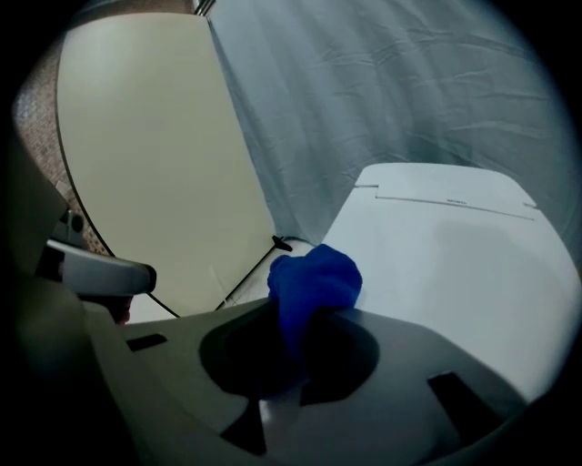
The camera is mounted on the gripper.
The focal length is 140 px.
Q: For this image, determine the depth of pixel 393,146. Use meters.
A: Roughly 0.333 meters.
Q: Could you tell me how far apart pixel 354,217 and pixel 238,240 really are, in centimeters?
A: Looks like 70.2 centimeters.
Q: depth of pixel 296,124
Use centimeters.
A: The camera is 49.7 centimeters from pixel 296,124.
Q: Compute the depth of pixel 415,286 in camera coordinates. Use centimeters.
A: I'd estimate 9.0 centimeters.
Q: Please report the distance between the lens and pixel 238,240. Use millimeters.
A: The camera is 762 millimeters from pixel 238,240.
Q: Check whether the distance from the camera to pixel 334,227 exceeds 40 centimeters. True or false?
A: false
